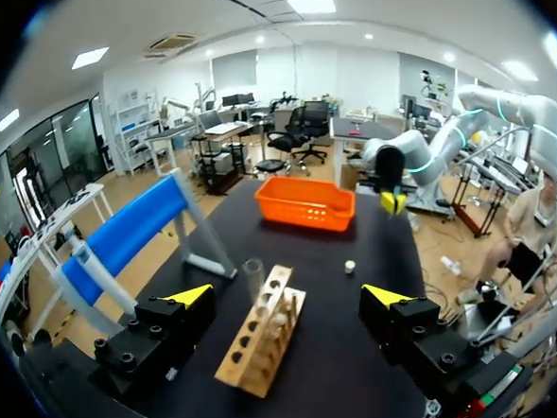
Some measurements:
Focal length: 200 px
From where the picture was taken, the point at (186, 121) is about 344.7 cm away.
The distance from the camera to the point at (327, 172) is 279.2 cm.
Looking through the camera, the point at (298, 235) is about 57.7 cm away.
